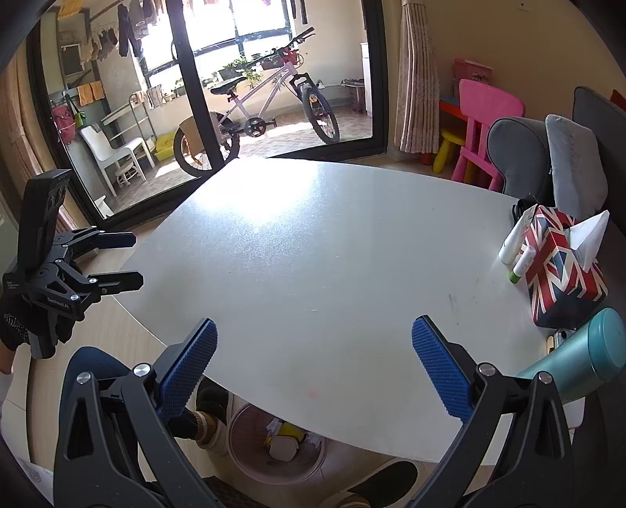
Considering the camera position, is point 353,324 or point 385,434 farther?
point 353,324

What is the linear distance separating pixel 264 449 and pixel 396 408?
510mm

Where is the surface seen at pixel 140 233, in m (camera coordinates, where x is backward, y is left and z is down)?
(-1.286, 1.136, -0.129)

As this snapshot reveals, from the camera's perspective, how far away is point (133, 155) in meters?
1.777

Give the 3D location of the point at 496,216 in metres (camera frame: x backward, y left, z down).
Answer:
(-0.380, -0.372, -0.075)

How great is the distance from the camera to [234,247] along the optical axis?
1.350 feet

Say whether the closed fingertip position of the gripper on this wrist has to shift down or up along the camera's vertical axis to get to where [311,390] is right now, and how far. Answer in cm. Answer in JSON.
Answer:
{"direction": "down", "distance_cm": 11.6}

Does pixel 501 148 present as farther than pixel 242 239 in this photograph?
Yes

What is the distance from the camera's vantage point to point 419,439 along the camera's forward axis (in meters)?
0.176

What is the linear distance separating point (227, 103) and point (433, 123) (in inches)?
53.26

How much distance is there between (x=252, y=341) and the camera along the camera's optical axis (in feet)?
0.940

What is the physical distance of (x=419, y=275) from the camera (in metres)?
0.322

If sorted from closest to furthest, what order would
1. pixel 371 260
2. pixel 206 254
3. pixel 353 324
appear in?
pixel 353 324 < pixel 371 260 < pixel 206 254

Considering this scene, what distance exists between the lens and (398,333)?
26.9 cm

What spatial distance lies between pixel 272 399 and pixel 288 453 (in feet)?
1.369

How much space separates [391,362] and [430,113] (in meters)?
1.345

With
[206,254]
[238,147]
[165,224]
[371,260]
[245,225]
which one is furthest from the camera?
[238,147]

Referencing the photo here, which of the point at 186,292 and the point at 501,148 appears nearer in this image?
the point at 186,292

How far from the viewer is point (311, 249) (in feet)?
1.263

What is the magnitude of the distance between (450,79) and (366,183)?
51.50 inches

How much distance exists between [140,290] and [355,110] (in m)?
2.628

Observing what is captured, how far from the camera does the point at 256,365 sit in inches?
10.36

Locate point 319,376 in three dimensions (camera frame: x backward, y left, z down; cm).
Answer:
(-24.7, -0.8, 13.9)

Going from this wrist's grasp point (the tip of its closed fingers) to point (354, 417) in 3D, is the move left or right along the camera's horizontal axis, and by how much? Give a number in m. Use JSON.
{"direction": "right", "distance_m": 0.043}

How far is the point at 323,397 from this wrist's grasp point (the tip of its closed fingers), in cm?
15.7

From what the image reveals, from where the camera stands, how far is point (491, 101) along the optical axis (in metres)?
0.639

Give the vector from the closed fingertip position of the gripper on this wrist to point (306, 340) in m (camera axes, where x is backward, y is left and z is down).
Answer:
(-0.150, 0.009, 0.070)
